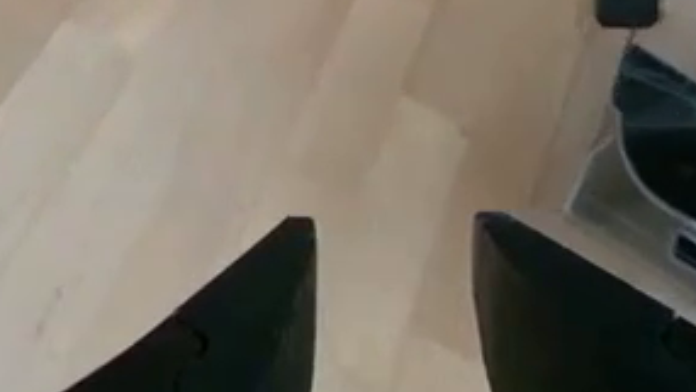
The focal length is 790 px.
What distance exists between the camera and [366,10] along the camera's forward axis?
488 mm

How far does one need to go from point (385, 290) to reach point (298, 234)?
1.071ft

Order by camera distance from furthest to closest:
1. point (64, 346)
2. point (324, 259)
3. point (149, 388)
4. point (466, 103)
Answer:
point (466, 103) → point (324, 259) → point (64, 346) → point (149, 388)

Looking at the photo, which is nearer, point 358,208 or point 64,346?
point 64,346

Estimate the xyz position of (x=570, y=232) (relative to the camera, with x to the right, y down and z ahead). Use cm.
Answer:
(12.8, 2.0, 47.0)

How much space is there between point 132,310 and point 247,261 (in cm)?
30.1

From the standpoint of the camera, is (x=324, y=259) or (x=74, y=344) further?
(x=324, y=259)

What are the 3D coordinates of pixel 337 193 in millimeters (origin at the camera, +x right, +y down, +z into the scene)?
(-7, -2, 432)

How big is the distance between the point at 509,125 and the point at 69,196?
263mm

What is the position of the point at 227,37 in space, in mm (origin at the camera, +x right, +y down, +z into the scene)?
(-70, -92, 447)

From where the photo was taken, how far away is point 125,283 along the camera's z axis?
37.5 centimetres

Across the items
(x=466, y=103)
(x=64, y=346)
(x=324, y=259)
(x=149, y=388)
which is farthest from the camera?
(x=466, y=103)

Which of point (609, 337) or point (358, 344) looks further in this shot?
point (358, 344)

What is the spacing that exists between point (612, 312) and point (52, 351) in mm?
324

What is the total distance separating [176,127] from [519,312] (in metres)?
0.348

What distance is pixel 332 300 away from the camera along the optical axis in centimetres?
40.7

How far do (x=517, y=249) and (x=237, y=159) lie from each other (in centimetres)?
33.7

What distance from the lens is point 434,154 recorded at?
1.518ft

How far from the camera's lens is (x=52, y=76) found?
1.319ft

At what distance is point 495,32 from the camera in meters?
0.516

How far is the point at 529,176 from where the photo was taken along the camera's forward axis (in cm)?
47.9

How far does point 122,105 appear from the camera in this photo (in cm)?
40.9

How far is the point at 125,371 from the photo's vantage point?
0.064 m
